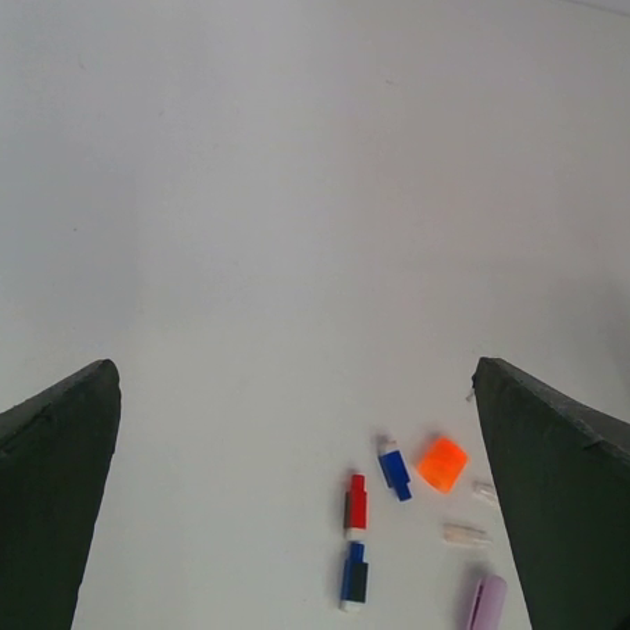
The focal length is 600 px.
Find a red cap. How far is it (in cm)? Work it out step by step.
Position in the image: (357, 503)
Opposite edges: (355, 473), (355, 529)
Apparent span = 529 - 473 = 56 px
True span ≈ 3.5 cm
Depth = focal length * true span / apparent span = 600 * 3.5 / 56 = 37.5 cm
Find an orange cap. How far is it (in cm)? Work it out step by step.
Position in the image: (443, 461)
Opposite edges: (429, 483), (457, 447)
Apparent span = sqrt((457 - 429)^2 + (483 - 447)^2) = 46 px
True span ≈ 3.3 cm
Depth = focal length * true span / apparent span = 600 * 3.3 / 46 = 43.0 cm
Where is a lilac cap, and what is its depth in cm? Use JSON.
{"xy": [486, 604], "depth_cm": 39.8}
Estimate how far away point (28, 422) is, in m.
0.10
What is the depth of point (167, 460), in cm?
37.8
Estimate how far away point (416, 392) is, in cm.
44.7
